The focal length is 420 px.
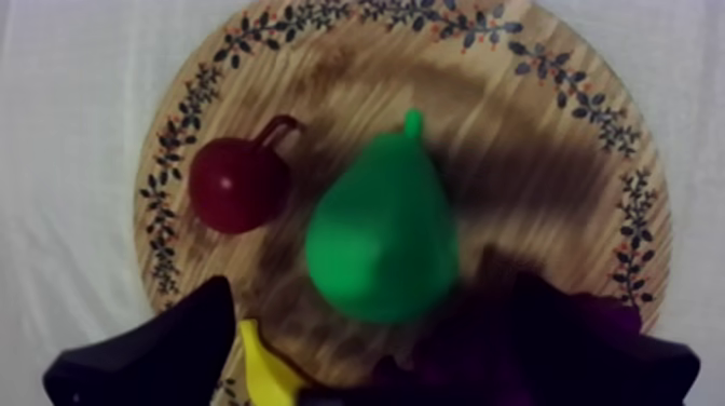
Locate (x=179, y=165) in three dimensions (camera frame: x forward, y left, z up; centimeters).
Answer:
(23.8, 11.2, 2.5)

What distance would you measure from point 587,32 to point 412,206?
0.433 feet

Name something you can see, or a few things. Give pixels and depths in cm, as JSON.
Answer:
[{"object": "small red fruit", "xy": [237, 186], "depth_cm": 19.0}, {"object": "pear", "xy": [383, 243], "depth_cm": 16.3}, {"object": "brown-grained board", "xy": [538, 130], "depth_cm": 19.1}]

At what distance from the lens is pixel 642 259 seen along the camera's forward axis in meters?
0.18

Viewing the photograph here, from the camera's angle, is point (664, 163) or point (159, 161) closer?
point (664, 163)

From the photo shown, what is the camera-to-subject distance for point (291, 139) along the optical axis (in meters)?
0.23

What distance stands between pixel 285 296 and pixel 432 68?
0.15m

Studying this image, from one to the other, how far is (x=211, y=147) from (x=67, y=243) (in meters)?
0.21

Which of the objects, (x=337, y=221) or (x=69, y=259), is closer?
(x=337, y=221)

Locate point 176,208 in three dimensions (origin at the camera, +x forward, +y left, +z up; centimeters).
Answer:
(24.5, 11.7, -0.2)

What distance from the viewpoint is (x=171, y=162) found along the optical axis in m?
0.24

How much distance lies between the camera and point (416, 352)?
0.665ft

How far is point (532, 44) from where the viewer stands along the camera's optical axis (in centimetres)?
18.0

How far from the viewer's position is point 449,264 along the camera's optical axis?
180mm

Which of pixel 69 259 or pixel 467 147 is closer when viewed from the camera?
pixel 467 147

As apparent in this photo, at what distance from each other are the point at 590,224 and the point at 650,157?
48mm

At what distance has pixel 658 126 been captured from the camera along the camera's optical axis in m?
0.18

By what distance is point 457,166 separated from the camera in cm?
20.9
